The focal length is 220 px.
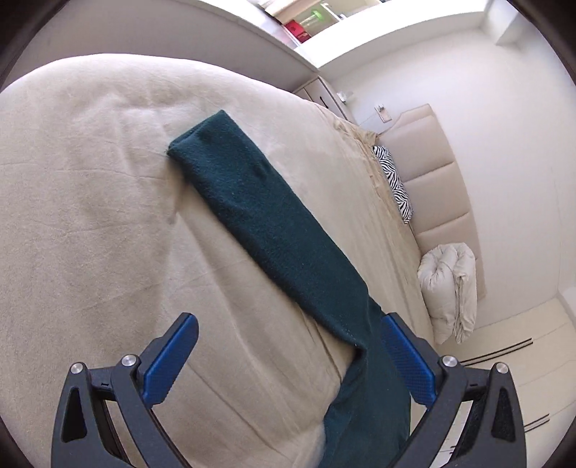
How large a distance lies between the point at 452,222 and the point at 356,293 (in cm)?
176.8

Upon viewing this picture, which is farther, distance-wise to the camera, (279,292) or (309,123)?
(309,123)

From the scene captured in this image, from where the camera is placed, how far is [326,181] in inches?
16.34

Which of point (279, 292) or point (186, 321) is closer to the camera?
point (186, 321)

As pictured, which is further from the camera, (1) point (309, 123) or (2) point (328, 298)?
(1) point (309, 123)

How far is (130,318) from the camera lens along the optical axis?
105 millimetres

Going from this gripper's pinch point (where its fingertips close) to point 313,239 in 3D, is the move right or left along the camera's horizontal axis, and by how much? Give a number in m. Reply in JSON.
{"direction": "right", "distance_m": 0.032}

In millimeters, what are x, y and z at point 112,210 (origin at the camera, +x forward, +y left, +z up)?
(111, 118, 25)

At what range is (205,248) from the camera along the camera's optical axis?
16.6 cm

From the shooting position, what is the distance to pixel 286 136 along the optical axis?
0.339 meters

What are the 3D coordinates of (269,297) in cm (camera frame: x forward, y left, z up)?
(20.6, 1.8, -4.7)

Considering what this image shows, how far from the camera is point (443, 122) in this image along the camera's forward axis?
4.396 feet

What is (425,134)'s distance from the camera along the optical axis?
1.383 m

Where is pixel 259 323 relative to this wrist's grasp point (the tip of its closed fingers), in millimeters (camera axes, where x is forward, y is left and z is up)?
(56, 25, -31)

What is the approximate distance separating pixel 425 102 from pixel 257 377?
87.01 inches

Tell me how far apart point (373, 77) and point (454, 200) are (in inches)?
52.54

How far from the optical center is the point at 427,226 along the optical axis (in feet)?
5.343

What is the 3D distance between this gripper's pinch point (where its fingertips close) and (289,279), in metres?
0.093

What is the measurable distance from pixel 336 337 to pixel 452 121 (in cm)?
211.0

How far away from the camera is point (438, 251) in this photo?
4.992 ft

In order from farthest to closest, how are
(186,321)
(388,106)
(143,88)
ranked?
(388,106), (143,88), (186,321)

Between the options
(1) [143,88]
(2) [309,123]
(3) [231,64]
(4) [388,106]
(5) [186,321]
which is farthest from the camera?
(4) [388,106]

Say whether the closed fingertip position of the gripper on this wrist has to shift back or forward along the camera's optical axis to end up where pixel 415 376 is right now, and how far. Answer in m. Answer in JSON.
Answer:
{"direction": "back", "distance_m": 0.063}

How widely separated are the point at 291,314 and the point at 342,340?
0.369ft

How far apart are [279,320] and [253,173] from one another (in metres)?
0.151

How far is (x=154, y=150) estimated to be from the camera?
0.146 m

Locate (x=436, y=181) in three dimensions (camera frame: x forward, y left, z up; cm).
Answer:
(146.9, -122.9, 55.8)
